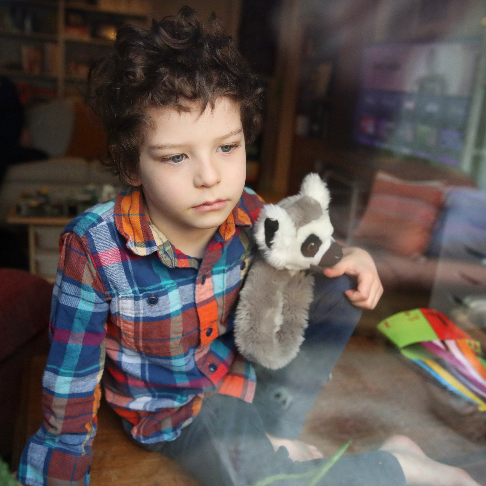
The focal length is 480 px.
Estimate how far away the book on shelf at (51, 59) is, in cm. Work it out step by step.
Edge pixels: (52, 42), (52, 76)
Physical size ≈ 22.4 cm
Size in the image = 76 - 42 = 34 px
Depth = focal length * physical size / size in the image = 480 * 22.4 / 34 = 316.2 cm
